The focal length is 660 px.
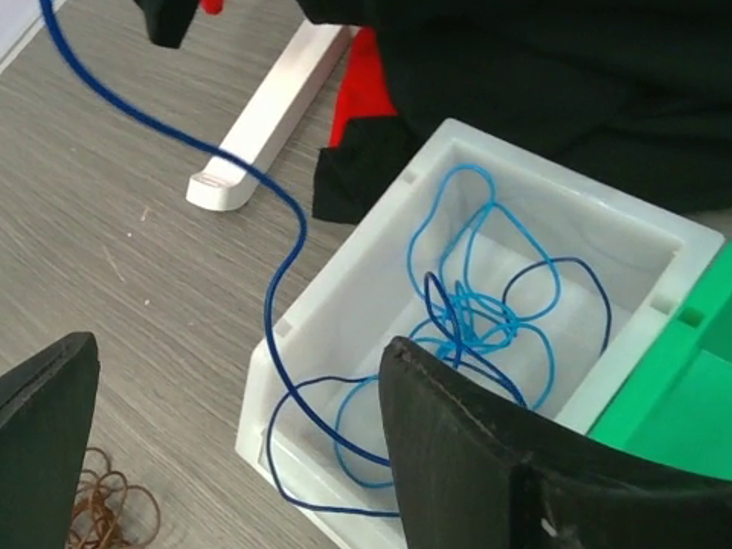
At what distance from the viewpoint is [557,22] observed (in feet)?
1.148

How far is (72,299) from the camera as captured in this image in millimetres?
410

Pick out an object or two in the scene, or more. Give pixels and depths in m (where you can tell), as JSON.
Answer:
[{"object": "white bin", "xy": [661, 240], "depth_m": 0.269}, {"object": "blue cable", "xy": [467, 311]}]

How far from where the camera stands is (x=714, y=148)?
0.328 m

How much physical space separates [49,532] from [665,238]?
237 mm

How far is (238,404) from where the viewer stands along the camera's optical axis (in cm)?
35.6

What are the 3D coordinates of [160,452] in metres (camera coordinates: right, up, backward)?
(-0.113, -0.099, -0.352)

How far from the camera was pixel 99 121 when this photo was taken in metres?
0.479

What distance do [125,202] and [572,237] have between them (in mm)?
289

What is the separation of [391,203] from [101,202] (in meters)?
0.244

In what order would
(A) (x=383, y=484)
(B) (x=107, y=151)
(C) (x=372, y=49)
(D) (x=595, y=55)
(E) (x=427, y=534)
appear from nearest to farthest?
(E) (x=427, y=534) < (A) (x=383, y=484) < (D) (x=595, y=55) < (C) (x=372, y=49) < (B) (x=107, y=151)

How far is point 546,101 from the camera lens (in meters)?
0.355

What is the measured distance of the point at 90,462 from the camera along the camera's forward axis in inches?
14.07

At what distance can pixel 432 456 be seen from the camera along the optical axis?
4.44 inches

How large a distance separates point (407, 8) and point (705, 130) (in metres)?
0.143

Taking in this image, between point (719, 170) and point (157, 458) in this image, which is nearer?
point (719, 170)

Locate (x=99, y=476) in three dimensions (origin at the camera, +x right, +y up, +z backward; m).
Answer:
(-0.149, -0.114, -0.351)

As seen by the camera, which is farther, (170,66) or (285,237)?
(170,66)
